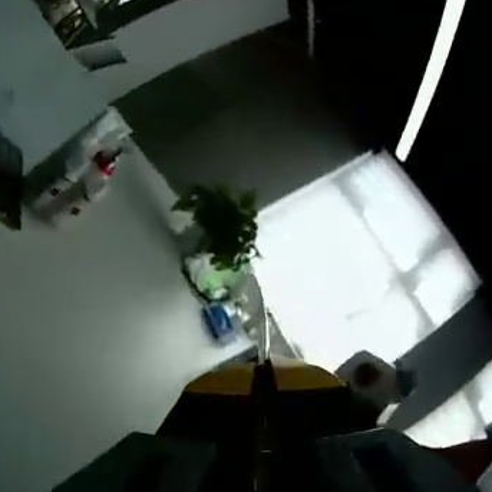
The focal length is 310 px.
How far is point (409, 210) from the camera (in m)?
2.737
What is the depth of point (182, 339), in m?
0.680
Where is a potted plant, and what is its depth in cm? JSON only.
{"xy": [218, 253], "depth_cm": 118.1}
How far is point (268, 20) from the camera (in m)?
2.764
